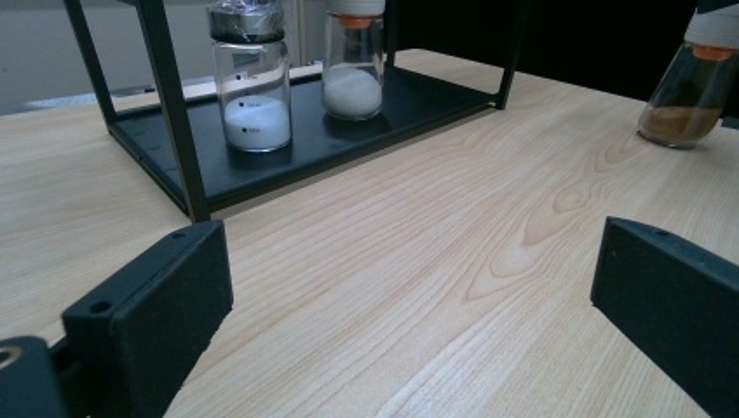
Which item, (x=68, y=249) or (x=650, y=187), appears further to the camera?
(x=650, y=187)

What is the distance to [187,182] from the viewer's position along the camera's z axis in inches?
10.55

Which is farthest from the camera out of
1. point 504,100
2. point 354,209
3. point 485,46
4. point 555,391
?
point 485,46

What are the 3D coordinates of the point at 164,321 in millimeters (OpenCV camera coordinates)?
(-36, 20, 66)

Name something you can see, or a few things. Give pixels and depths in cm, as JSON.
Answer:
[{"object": "foil-topped jar", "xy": [253, 82], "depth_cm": 34.0}, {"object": "white-capped jar", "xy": [354, 65], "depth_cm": 41.3}, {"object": "spice jar", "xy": [685, 96], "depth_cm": 45.1}]

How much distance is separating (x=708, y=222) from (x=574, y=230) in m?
0.136

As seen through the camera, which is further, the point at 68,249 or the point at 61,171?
the point at 61,171

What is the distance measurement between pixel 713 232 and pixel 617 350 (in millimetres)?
198

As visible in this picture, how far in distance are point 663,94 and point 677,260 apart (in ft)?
1.710

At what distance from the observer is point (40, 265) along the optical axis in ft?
0.805

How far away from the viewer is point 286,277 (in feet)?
0.818

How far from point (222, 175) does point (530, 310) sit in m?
0.268

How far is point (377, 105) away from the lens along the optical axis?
45.4cm

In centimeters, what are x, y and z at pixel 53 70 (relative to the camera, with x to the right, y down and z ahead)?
(-111.3, -49.0, 132.2)

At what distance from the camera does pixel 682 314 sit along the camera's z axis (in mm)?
79

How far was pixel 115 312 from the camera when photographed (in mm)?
56

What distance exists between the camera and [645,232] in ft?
0.289

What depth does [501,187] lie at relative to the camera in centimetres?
36.8
